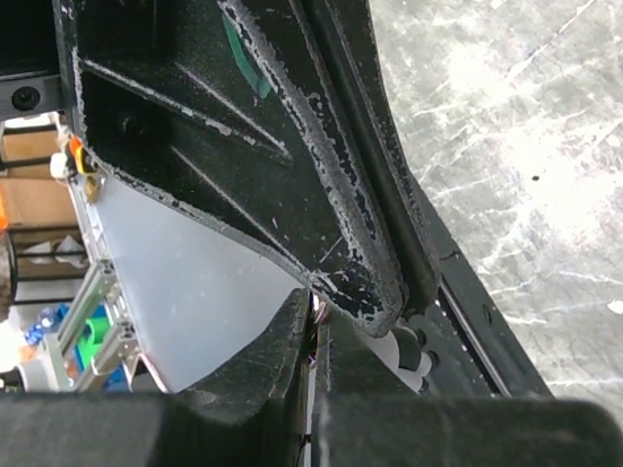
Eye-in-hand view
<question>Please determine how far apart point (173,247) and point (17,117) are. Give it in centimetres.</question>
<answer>~62.8 centimetres.</answer>
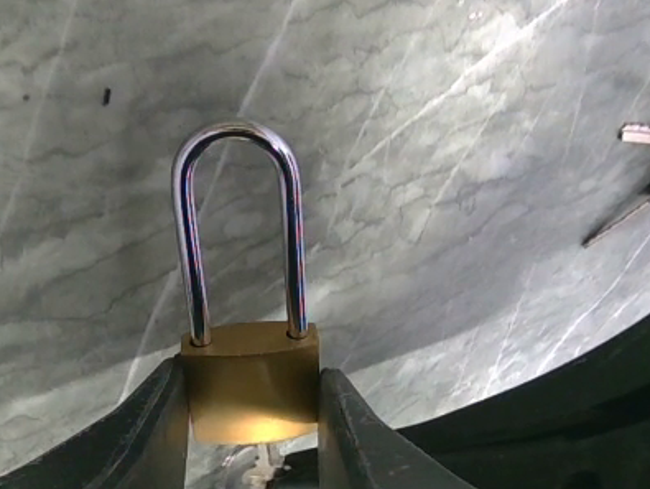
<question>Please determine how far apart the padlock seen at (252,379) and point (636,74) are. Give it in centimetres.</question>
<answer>~16.3 centimetres.</answer>
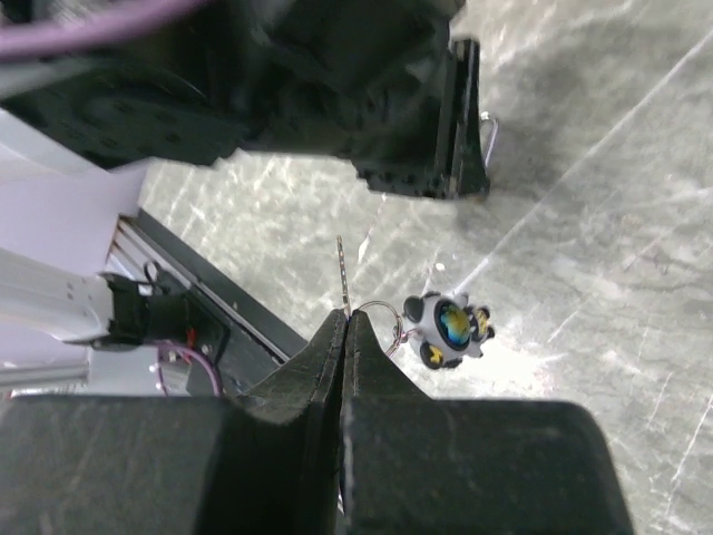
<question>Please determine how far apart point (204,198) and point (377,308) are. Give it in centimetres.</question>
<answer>~34.3 centimetres.</answer>
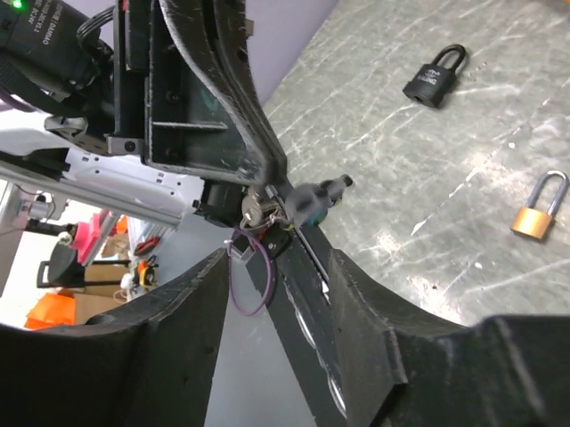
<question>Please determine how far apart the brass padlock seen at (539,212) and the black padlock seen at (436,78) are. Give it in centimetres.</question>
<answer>~22.3 centimetres.</answer>
